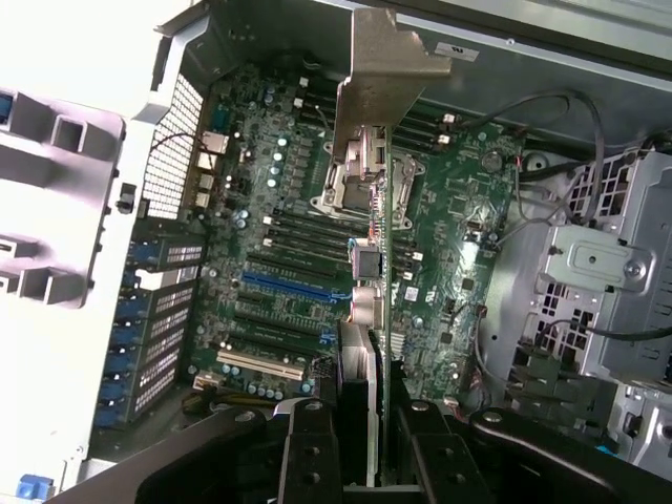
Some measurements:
- The motherboard at (276, 284) or the silver bracket at (586, 259): which one is farther away from the camera?
(A) the motherboard (B) the silver bracket
- (A) the motherboard
